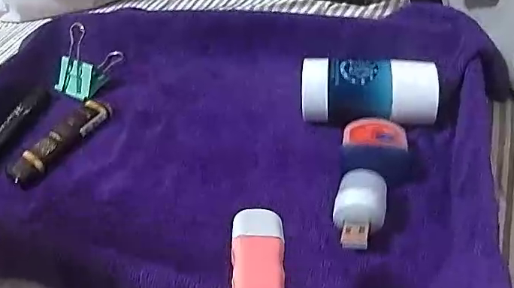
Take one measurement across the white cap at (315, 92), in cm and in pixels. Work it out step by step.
Physical size ~ 3.5 cm
Opposite edges: (315, 58), (315, 122)
Size in the image = 122 - 58 = 64 px
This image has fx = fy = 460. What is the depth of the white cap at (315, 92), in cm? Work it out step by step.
Distance from the camera = focal length * physical size / size in the image = 460 * 3.5 / 64 = 25.2 cm
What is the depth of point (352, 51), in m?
0.285
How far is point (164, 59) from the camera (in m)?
0.328
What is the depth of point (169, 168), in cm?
25.4
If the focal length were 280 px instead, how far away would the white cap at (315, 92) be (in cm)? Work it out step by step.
Distance from the camera = focal length * physical size / size in the image = 280 * 3.5 / 64 = 15.3 cm
